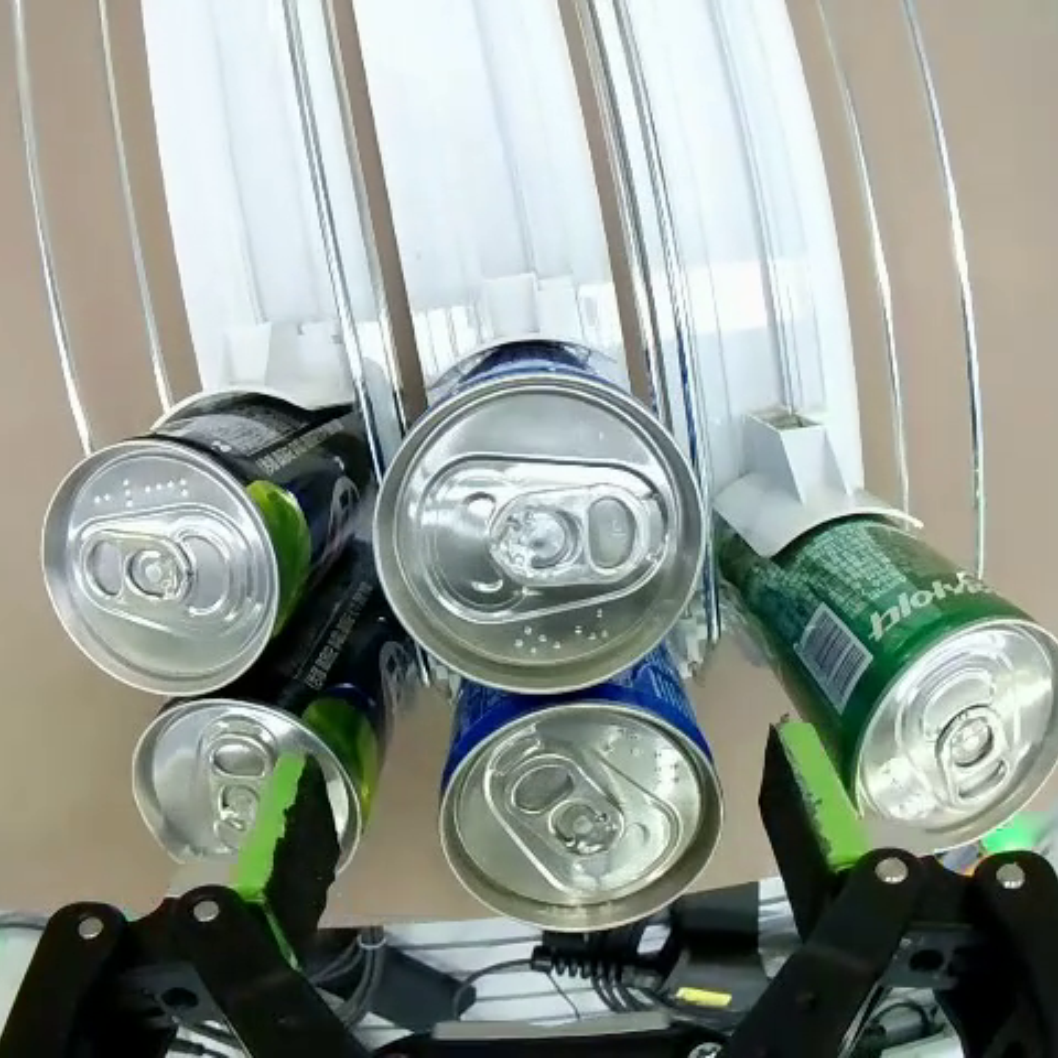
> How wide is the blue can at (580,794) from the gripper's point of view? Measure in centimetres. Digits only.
5.0
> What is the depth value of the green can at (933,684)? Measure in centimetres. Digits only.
12.5
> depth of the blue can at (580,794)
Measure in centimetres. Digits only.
13.4
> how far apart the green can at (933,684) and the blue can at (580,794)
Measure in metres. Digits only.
0.066
